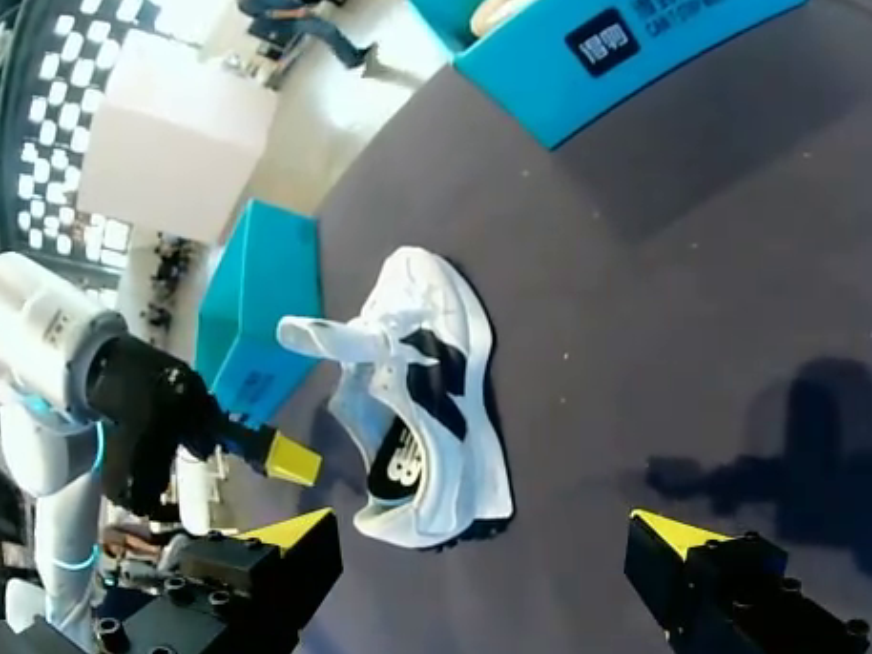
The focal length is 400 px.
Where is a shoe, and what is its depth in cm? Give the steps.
Location: (413, 355)
Edge pixels: (370, 296), (467, 533)
Apparent size = √((467 - 370)² + (533 - 296)²) = 256 px
Physical size ≈ 21.3 cm
Depth = focal length · physical size / apparent size = 400 · 21.3 / 256 = 33.3 cm
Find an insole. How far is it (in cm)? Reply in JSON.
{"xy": [395, 470], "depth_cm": 30.7}
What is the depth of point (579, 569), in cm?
28.1
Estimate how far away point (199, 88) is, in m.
3.500
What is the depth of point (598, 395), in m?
0.294
